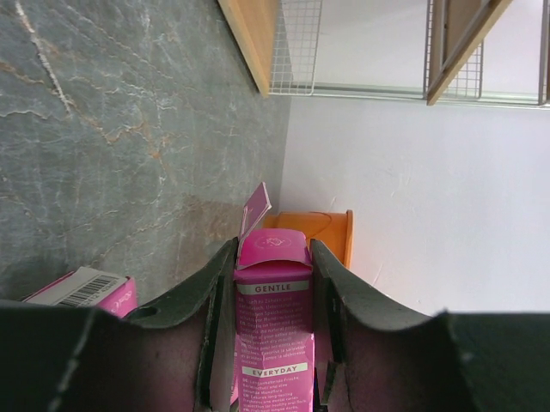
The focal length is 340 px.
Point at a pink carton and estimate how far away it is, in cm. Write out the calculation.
Position in the image: (273, 362)
Edge pixels: (236, 304), (312, 303)
Size in pixels = √((312 − 236)² + (304 − 303)²) = 76 px
Actual size ≈ 2.7 cm
Distance = focal length × actual size / size in pixels = 340 × 2.7 / 76 = 12.1 cm
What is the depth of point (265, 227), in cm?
65.1
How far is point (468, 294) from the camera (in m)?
0.817
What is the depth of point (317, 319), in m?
0.116
